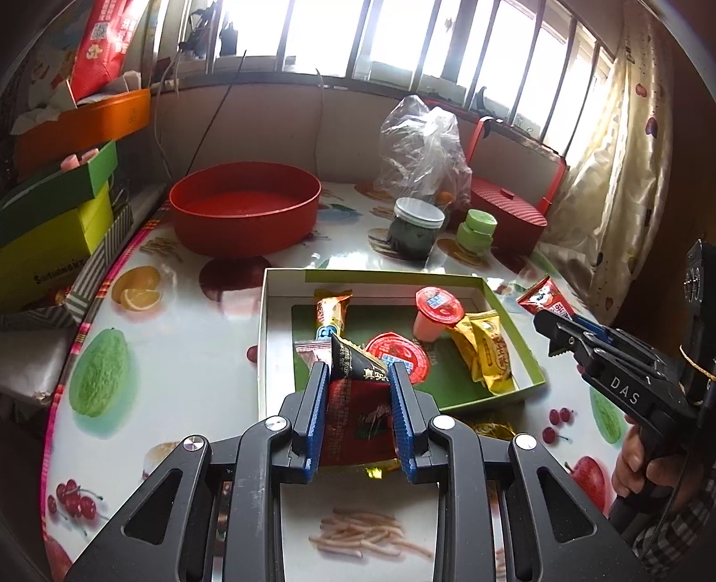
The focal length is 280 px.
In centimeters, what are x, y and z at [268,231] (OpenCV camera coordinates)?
(-9.7, -7.8, 28.8)

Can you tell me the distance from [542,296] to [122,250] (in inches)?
18.60

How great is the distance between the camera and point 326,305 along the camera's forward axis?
23.8 centimetres

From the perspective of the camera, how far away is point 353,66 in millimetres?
398

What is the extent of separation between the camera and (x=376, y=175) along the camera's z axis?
1.777 feet

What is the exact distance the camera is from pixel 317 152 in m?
0.494

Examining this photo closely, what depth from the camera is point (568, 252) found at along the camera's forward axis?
614mm

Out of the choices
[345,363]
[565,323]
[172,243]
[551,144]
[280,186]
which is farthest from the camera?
[551,144]

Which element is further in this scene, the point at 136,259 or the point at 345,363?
the point at 136,259

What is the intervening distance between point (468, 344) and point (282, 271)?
0.609 ft

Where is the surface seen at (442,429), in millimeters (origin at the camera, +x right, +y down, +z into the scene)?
(26, 39, 74)

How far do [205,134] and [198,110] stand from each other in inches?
2.19

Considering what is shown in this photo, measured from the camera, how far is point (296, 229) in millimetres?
321

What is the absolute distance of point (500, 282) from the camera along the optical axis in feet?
1.222

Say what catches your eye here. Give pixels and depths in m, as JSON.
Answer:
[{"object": "orange wrapped bar", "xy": [333, 308], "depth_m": 0.235}, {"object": "dark jar", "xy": [413, 228], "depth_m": 0.347}, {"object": "red round tub", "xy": [245, 206], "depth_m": 0.382}, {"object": "red lidded basket", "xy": [508, 210], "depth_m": 0.426}, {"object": "green jar", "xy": [478, 227], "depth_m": 0.382}, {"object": "plastic bag", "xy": [420, 143], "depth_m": 0.384}]

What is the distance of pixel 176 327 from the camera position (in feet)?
0.698

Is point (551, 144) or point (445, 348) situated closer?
point (445, 348)

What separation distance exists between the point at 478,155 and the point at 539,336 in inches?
18.60
